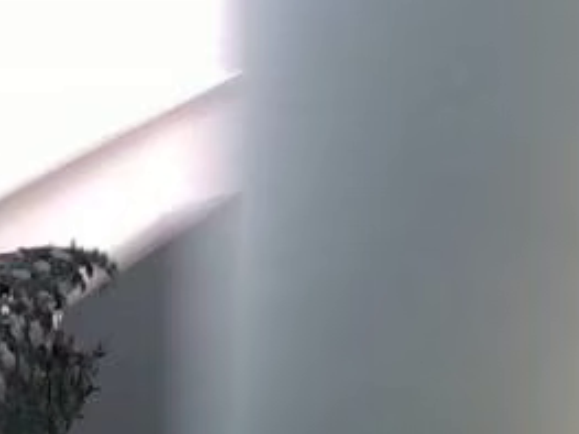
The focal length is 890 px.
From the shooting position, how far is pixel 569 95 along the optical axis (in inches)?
2.59

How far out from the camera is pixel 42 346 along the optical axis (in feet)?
0.26

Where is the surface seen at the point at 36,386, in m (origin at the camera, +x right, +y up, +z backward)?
(-0.022, -0.015, -0.075)

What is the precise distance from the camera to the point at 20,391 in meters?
0.07

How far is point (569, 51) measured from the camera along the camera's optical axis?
6.5 centimetres

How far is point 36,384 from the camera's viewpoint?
0.246 feet

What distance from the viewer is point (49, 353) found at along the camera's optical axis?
0.260 feet

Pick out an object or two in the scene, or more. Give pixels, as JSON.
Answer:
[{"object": "leg", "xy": [494, 247]}]

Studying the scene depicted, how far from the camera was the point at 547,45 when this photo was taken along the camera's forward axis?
6.5 cm

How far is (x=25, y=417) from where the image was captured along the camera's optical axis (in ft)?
0.23
